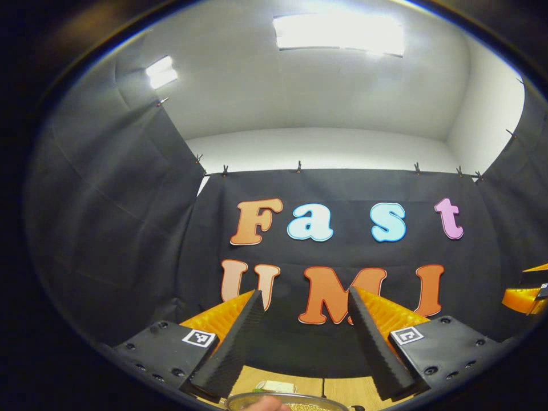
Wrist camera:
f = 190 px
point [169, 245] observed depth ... 79.8 cm
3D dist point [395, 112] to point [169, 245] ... 264.7 cm
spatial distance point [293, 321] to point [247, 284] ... 27.6 cm
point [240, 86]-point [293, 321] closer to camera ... Point [293, 321]
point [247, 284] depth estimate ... 73.8 cm
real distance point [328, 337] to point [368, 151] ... 192.0 cm
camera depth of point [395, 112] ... 157.9 cm
